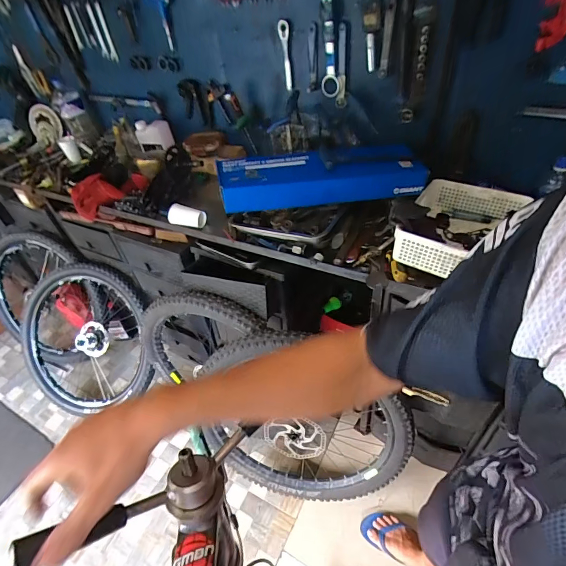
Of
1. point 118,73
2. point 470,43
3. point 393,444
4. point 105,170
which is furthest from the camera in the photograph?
point 105,170

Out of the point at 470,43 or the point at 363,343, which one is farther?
the point at 470,43

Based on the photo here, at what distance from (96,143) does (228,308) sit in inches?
40.16

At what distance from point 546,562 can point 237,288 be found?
0.906 m

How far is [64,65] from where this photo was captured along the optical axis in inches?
51.79

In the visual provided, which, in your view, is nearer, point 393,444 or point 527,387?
point 527,387

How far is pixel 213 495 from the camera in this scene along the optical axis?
0.390m

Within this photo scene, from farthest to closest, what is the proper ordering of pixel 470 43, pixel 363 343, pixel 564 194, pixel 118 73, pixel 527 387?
pixel 118 73, pixel 470 43, pixel 363 343, pixel 527 387, pixel 564 194

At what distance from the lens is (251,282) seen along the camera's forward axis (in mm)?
1030

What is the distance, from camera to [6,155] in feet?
5.468

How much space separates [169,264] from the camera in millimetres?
1245

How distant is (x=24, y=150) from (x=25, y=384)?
3.769ft

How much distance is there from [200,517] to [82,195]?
1194 mm

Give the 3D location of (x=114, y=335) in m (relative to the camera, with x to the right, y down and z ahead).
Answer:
(-0.905, 0.283, 1.884)

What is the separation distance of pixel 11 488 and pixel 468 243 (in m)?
1.842

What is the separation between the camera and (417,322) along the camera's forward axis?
301 millimetres

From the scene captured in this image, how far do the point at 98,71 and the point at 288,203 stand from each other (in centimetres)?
101.8

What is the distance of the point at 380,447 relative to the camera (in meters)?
1.128

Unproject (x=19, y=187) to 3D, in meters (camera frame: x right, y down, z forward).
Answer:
(-1.070, -0.387, 1.423)

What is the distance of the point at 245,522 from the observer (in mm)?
1233

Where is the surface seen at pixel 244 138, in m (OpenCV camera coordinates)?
(-0.138, -0.517, 1.263)

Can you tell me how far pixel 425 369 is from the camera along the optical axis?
313mm

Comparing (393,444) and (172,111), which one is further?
(172,111)
